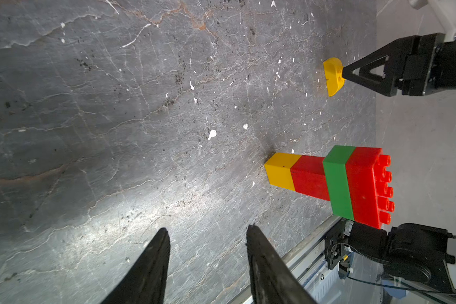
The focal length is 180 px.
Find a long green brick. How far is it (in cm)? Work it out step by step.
Position in the image: (334, 162)
Edge pixels: (337, 215), (339, 145)
Apparent span = √((339 - 337)² + (215 - 145)²) = 70 px
Real span ≈ 7.0 cm
Distance = focal length · real span / apparent span = 180 · 7.0 / 70 = 18.0 cm
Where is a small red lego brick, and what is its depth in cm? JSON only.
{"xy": [369, 177], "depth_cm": 14.9}
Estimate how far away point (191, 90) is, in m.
0.175
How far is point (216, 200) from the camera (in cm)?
19.7
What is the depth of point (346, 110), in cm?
40.4
